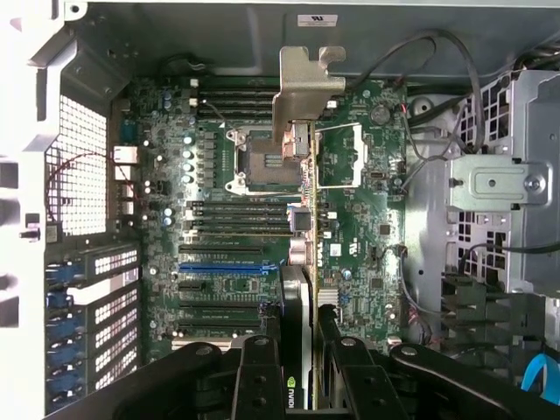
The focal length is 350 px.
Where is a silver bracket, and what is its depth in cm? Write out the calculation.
Location: (485, 183)
Edges: (447, 183), (549, 183)
Size in pixels = 549 - 447 = 102 px
Real size ≈ 9.1 cm
Depth = focal length · real size / size in pixels = 350 · 9.1 / 102 = 31.2 cm
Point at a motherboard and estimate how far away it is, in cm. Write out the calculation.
Location: (226, 206)
Edges: (142, 220), (403, 214)
Size in pixels = √((403 - 142)² + (220 - 214)²) = 261 px
Real size ≈ 28.2 cm
Depth = focal length · real size / size in pixels = 350 · 28.2 / 261 = 37.8 cm
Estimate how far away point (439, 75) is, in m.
0.36
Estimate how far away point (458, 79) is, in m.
0.37
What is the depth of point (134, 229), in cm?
36.8
